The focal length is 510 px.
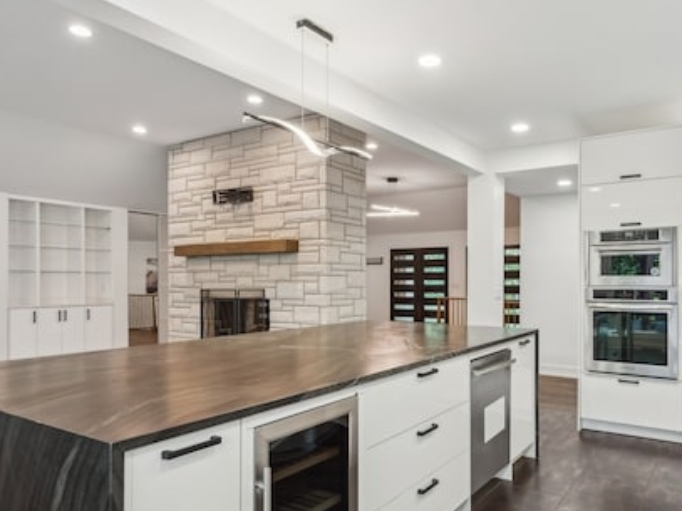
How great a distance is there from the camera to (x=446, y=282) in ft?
32.6

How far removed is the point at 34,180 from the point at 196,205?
90.2 inches

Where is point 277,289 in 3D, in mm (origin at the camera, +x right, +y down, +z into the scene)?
(-579, 325, 4960)

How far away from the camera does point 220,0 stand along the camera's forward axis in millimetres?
2739

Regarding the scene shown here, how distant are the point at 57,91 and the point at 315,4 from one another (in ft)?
9.37

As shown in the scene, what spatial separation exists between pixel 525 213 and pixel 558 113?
267 centimetres

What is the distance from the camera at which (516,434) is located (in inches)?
118

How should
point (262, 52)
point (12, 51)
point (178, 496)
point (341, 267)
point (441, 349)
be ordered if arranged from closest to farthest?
point (178, 496)
point (441, 349)
point (262, 52)
point (12, 51)
point (341, 267)

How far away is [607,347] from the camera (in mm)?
3777

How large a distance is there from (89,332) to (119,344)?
42cm

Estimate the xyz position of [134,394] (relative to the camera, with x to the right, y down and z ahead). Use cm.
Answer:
(-56, 39, 148)

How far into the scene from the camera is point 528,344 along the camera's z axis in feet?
10.3

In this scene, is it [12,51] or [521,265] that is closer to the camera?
[12,51]

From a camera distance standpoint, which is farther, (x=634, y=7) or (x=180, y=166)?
(x=180, y=166)

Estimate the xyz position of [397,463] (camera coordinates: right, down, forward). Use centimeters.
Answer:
(22, 80, 191)

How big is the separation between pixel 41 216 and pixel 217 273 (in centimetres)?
292

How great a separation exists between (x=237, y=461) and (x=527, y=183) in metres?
5.21

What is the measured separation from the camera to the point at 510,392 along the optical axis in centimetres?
290

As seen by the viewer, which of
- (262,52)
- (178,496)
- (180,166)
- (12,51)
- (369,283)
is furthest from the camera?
(369,283)

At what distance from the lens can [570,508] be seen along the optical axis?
2.50 meters

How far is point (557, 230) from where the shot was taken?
6.29 metres

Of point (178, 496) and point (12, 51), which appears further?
point (12, 51)

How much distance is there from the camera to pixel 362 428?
5.67 ft
